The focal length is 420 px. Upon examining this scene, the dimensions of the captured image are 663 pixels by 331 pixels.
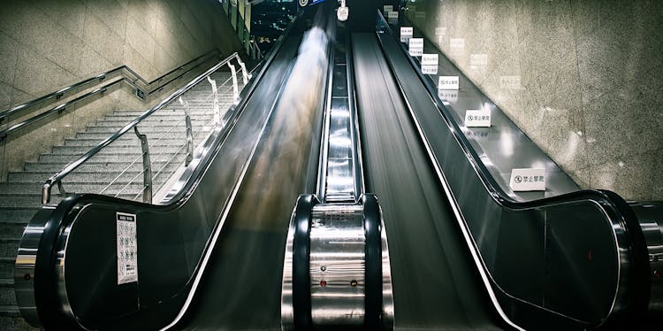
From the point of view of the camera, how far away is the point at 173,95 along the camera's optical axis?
491 centimetres

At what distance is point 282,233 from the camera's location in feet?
13.4

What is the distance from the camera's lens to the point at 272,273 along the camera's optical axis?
347cm

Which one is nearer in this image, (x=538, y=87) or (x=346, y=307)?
(x=346, y=307)

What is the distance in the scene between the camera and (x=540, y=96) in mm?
4945

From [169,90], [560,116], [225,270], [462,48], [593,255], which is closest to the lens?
[593,255]

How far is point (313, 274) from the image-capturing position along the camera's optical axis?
7.55 ft

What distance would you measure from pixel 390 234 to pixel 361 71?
677 cm

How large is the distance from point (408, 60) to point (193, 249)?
7621 millimetres

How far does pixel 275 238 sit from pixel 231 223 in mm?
583

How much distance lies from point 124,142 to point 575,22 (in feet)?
19.8

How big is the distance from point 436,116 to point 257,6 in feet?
68.3

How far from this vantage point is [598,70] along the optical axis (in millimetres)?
3822

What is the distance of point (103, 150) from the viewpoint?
19.2 ft

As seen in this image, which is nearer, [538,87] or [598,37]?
[598,37]

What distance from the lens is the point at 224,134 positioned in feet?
16.4

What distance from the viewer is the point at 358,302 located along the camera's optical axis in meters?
2.29

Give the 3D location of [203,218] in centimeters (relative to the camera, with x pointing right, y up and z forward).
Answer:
(-120, -50, 393)

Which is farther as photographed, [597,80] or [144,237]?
[597,80]

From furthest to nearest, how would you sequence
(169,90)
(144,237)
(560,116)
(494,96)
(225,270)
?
(169,90) → (494,96) → (560,116) → (225,270) → (144,237)

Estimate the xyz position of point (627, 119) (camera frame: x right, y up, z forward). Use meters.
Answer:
(2.42, 0.38, 3.41)

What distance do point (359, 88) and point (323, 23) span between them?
7215mm

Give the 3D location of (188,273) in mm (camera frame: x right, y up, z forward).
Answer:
(-1159, -872, 3381)
